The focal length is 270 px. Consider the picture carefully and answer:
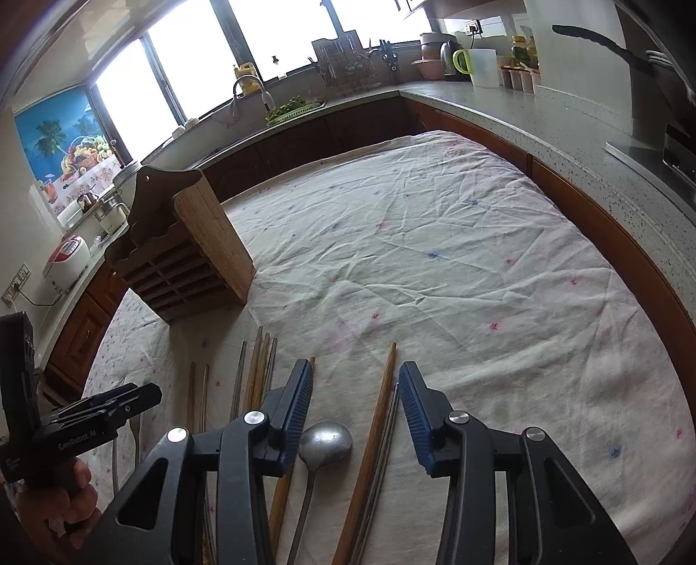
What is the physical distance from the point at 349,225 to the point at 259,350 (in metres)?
0.181

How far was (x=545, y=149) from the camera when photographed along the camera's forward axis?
0.801 feet

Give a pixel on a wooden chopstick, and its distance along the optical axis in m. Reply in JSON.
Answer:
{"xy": [374, 435], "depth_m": 0.154}

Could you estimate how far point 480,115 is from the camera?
38.1 cm

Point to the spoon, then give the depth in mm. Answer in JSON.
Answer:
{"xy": [326, 439], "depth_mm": 155}

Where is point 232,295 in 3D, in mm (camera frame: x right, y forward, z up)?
(-131, 271, 3)

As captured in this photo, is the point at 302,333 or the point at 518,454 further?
the point at 302,333

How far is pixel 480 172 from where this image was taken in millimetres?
318

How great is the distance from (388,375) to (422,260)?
0.115m

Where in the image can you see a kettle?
[450,54]

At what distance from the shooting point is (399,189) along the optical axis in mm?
343

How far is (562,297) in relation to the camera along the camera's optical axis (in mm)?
166

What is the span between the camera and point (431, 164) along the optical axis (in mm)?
373

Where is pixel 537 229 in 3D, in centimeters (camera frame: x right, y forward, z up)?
(18.6, 21.9, 7.0)

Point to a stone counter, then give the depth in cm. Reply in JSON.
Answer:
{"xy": [544, 117], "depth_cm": 32.1}

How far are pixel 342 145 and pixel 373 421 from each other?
49.31 inches

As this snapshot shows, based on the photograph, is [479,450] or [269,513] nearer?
[479,450]

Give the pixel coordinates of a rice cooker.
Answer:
[65,261]

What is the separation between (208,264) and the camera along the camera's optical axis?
0.238 m

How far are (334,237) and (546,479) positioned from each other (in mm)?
299

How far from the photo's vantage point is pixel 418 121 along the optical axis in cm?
85.4

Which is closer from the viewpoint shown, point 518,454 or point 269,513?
point 518,454
